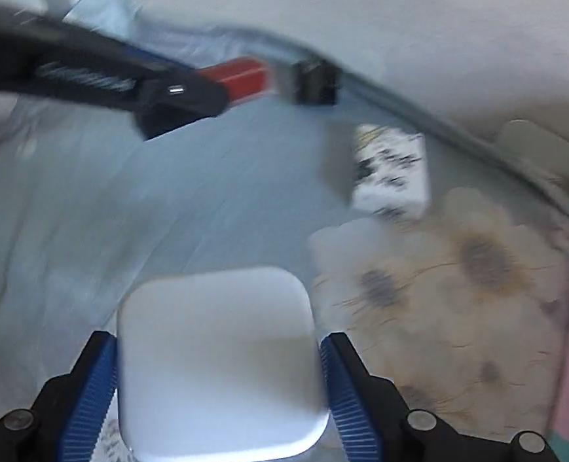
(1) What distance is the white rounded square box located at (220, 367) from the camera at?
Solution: 103 mm.
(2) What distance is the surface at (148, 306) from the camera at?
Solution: 108 mm.
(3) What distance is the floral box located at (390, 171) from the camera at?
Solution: 230 mm.
